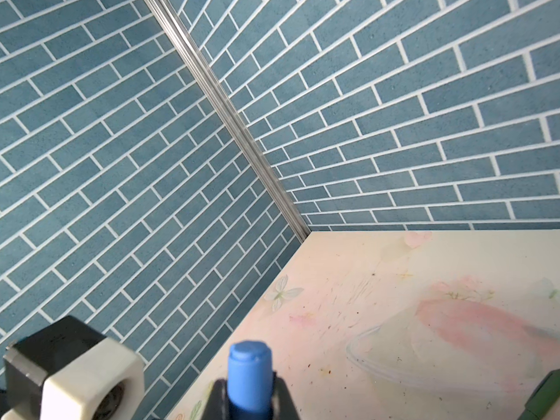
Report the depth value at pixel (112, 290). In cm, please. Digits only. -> 59.8
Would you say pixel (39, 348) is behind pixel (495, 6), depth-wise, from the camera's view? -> no
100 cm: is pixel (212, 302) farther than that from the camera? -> no
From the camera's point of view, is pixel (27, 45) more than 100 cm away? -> no
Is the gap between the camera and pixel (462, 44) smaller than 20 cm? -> no
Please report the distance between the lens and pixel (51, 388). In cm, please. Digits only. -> 9.2
